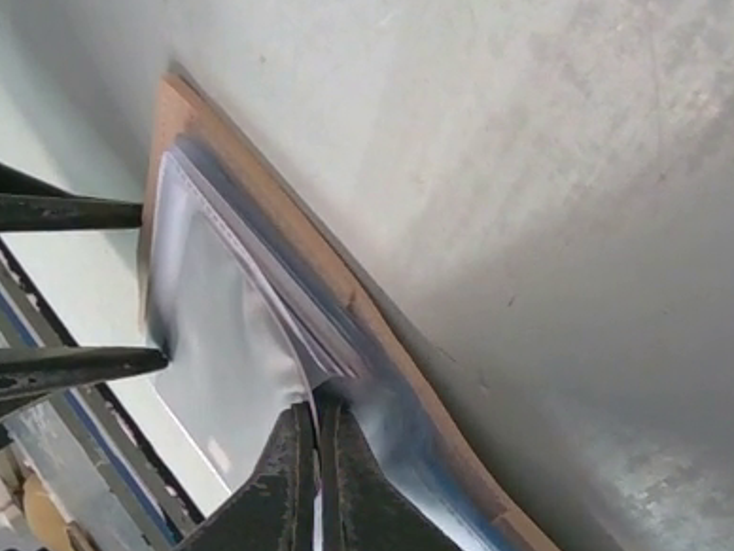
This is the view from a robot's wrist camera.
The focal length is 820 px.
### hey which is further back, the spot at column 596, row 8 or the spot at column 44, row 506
The spot at column 44, row 506.

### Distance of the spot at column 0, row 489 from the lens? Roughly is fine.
104 cm.

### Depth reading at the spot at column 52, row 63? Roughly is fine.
21 cm.

